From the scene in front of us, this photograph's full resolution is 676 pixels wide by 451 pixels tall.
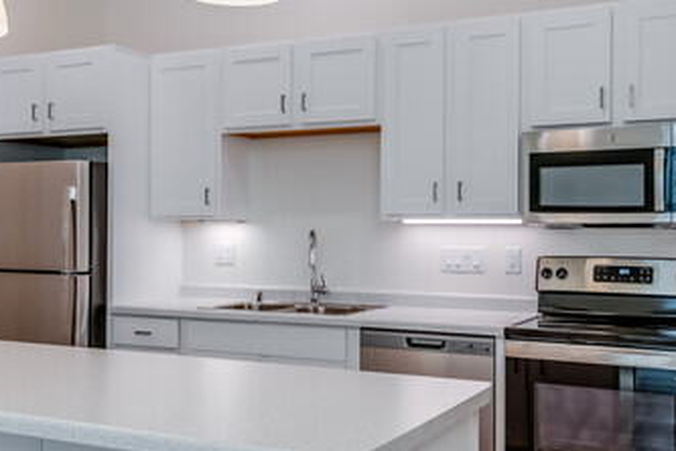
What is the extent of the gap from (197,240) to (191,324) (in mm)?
800

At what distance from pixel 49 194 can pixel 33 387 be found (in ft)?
7.67

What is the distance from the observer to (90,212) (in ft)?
14.0

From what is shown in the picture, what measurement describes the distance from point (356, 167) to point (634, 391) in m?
1.75

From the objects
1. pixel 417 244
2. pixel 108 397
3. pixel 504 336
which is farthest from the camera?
pixel 417 244

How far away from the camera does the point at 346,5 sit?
4.44m

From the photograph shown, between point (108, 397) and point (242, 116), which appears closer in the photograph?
point (108, 397)

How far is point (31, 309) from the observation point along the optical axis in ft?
14.1

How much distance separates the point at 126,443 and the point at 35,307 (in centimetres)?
287

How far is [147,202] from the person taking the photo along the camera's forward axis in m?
4.51

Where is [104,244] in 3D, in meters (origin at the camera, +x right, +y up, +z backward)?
(-1.17, -0.10, -4.33)

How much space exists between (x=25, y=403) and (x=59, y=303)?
8.00 ft

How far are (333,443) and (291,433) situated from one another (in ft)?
0.36

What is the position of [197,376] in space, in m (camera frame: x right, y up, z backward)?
(-0.36, -0.39, -2.24)

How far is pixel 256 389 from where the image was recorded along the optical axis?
208 centimetres

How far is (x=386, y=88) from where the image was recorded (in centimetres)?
394

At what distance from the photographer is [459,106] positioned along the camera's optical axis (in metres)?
3.80

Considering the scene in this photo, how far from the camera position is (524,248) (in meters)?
3.96

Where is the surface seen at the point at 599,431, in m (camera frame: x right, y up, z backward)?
(0.97, -0.76, -3.28)

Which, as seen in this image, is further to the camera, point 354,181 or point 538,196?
point 354,181

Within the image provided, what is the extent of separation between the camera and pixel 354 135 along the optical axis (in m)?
4.34

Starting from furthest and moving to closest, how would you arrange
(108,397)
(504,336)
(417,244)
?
(417,244)
(504,336)
(108,397)

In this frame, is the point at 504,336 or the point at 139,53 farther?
the point at 139,53
